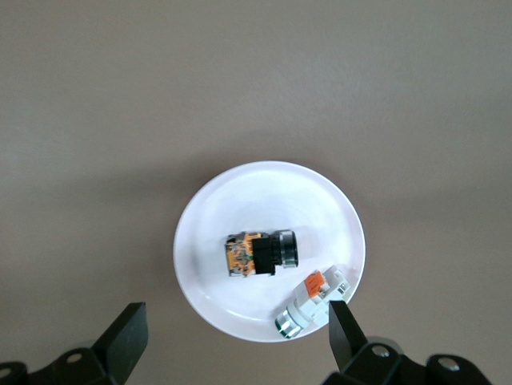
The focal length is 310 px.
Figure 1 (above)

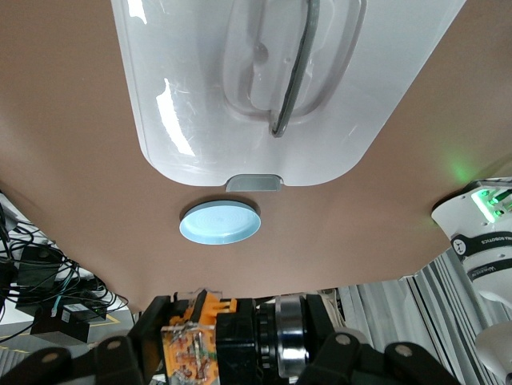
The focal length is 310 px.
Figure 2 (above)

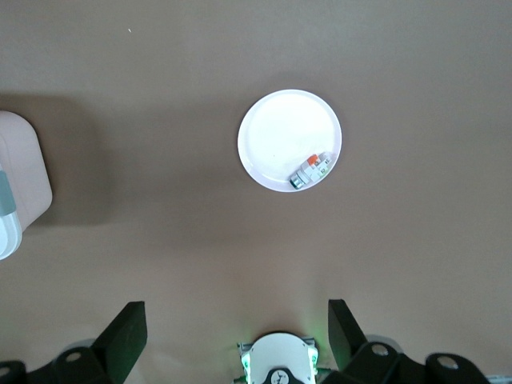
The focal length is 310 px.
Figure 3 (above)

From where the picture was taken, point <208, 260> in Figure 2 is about 89 cm away.
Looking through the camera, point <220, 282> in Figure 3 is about 68 cm away.
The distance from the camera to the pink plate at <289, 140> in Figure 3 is 57 cm.
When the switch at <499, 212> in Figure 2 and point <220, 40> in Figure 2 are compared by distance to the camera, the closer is point <220, 40> in Figure 2.
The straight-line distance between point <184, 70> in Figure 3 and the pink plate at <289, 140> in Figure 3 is 22 cm.
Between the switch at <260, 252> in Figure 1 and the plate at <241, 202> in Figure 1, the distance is 5 cm.
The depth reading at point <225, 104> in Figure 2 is 26 cm.
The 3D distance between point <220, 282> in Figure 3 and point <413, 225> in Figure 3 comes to 43 cm.
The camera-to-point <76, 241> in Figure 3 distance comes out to 64 cm.
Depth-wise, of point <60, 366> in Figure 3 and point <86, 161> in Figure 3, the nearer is point <60, 366> in Figure 3.
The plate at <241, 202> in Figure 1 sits 31 cm from the camera.
